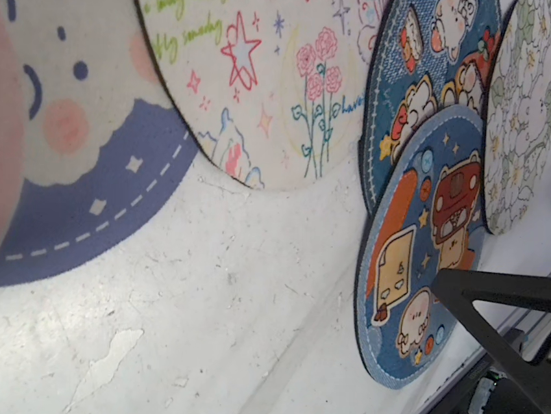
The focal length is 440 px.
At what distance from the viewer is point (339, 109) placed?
0.236 meters

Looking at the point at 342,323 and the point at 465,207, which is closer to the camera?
the point at 342,323

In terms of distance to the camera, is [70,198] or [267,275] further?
[267,275]

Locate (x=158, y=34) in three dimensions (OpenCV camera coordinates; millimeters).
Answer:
(-40, -54, 145)

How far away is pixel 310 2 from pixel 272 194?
78mm

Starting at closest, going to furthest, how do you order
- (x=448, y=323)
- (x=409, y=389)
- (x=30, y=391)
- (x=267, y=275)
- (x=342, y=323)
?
(x=30, y=391) → (x=267, y=275) → (x=342, y=323) → (x=409, y=389) → (x=448, y=323)

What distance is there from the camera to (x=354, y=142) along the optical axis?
25.1 cm

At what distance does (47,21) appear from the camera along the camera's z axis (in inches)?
4.59

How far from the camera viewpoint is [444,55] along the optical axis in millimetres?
313

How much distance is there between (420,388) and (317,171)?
8.93 inches

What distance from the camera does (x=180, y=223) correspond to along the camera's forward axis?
167 mm

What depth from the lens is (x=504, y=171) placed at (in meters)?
0.417

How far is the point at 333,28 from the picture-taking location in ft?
0.732

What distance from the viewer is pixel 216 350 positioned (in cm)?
19.2

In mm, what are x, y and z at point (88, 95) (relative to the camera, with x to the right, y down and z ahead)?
(-58, -33, 130)

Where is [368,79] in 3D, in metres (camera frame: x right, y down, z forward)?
(0.042, -0.060, 0.252)

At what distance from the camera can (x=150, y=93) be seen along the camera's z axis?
14.9 cm

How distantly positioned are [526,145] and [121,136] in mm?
403

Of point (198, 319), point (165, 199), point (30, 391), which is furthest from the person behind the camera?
point (198, 319)

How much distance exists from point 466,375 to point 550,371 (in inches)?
7.36

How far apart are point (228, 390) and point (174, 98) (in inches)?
5.01

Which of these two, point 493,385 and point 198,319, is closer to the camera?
point 198,319

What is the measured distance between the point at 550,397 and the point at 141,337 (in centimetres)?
21.9
